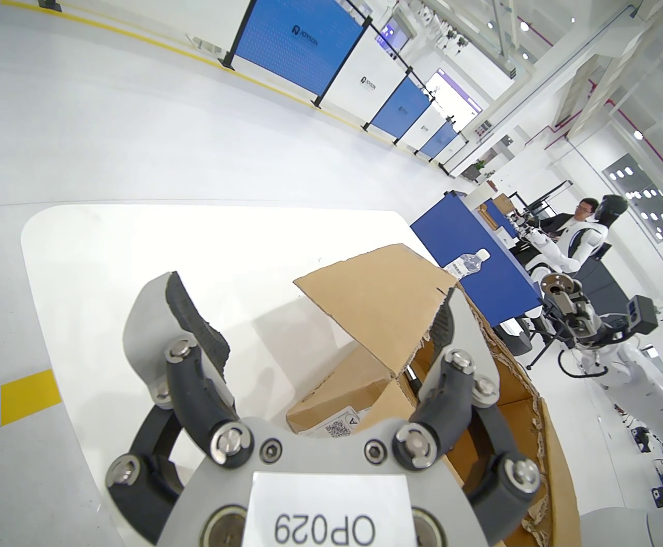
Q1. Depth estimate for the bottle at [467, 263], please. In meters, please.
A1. It's about 0.689 m away.

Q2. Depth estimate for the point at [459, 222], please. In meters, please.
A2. It's about 1.106 m away.

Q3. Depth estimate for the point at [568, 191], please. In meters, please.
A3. It's about 5.290 m away.

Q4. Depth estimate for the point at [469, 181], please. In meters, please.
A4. It's about 6.754 m away.

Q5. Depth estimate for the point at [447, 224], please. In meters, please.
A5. It's about 1.131 m away.

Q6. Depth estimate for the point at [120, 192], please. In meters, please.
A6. It's about 1.001 m away.

